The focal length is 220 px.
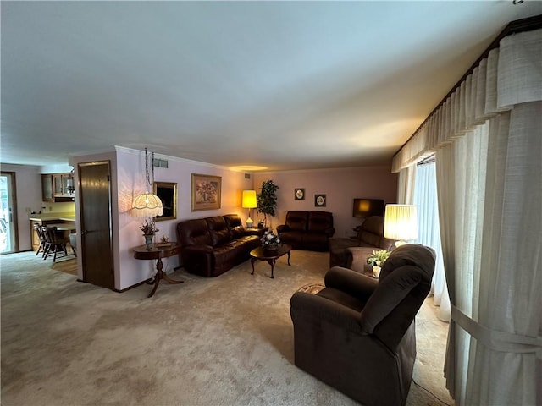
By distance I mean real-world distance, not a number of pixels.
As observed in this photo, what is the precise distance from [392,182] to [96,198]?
6497 mm

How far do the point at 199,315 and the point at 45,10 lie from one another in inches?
113

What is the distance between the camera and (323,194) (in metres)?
6.51

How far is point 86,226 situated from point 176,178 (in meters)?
1.69

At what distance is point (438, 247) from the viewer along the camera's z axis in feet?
9.66

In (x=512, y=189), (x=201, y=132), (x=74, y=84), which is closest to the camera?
(x=512, y=189)

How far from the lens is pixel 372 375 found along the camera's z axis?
1526 millimetres

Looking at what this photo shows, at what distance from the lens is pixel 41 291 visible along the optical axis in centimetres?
342

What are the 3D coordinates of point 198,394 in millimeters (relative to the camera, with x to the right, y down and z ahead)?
(-558, 1479, 1668)

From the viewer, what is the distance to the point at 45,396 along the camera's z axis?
1658 mm

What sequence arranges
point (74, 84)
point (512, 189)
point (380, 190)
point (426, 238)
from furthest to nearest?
point (380, 190) > point (426, 238) > point (74, 84) > point (512, 189)

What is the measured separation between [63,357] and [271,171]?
5.77 meters

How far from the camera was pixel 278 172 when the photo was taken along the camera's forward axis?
698 cm

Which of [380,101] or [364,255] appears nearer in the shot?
[380,101]

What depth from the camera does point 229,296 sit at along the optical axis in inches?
127

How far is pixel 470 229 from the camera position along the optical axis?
137 centimetres

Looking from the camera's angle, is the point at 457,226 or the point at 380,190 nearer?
the point at 457,226

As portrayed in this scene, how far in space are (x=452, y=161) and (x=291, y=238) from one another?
4.63 metres

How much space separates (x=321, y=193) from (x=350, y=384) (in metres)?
5.27

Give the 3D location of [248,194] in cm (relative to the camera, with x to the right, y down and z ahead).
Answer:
(-65, -26, 624)

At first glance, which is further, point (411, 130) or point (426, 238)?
point (426, 238)

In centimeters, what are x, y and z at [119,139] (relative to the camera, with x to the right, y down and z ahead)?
(-197, -83, 282)

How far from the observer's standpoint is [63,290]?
3.46 metres
